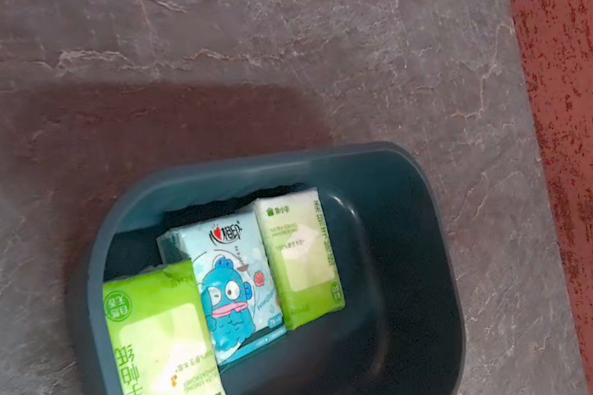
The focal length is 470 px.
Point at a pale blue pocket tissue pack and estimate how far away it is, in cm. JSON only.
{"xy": [224, 244], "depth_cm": 24.6}
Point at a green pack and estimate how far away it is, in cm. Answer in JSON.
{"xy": [154, 305], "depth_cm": 21.2}
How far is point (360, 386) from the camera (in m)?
0.34
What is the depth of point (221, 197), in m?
0.27
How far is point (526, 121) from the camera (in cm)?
62.3
